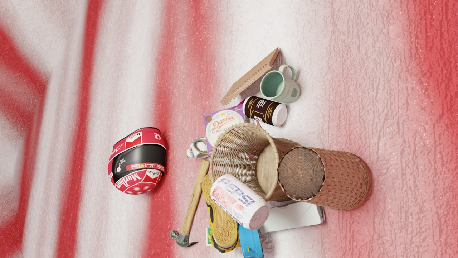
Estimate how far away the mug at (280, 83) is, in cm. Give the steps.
Opposite edges: (260, 87), (299, 87)
Physical size across the view: about 11.6 cm
Size in pixels = 299 - 260 = 39 px
Focal length: about 330 px
Depth = focal length * physical size / size in pixels = 330 * 11.6 / 39 = 98.2 cm
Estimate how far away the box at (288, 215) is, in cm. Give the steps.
Opposite edges: (259, 228), (324, 218)
Physical size across the view: about 18.3 cm
Size in pixels = sqrt((324 - 259)^2 + (228 - 218)^2) = 66 px
Depth = focal length * physical size / size in pixels = 330 * 18.3 / 66 = 91.5 cm
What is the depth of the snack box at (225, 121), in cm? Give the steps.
Opposite edges: (205, 132), (247, 119)
Physical size across the view: about 14.4 cm
Size in pixels = sqrt((247 - 205)^2 + (132 - 119)^2) = 44 px
Depth = focal length * physical size / size in pixels = 330 * 14.4 / 44 = 108.0 cm
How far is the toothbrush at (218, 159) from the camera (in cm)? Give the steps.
Opposite edges: (208, 158), (232, 159)
Physical size across the view: about 8.3 cm
Size in pixels = sqrt((232 - 208)^2 + (159 - 158)^2) = 24 px
Depth = focal length * physical size / size in pixels = 330 * 8.3 / 24 = 114.1 cm
